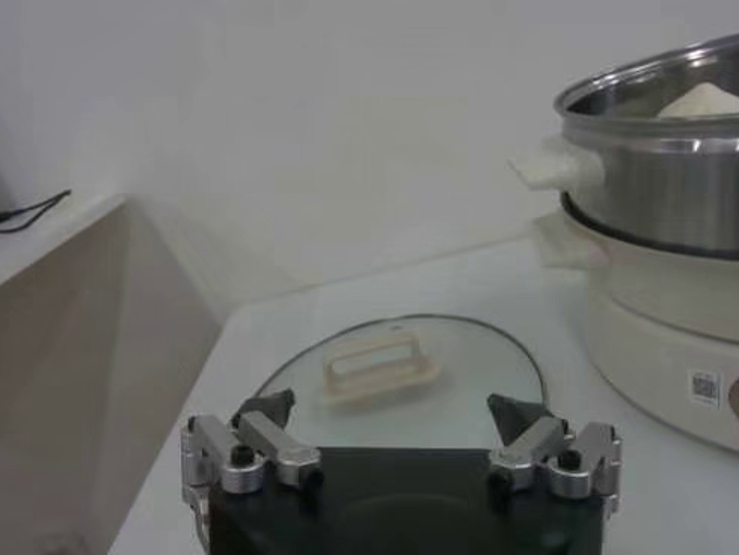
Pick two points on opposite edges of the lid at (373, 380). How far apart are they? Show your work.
Real size ≈ 27.1 cm
Endpoints: (270, 379), (543, 383)
Size in pixels = √((543 − 270)² + (383 − 379)²) = 273 px
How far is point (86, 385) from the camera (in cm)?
77.4
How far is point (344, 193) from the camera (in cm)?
65.1
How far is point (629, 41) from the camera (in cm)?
57.4
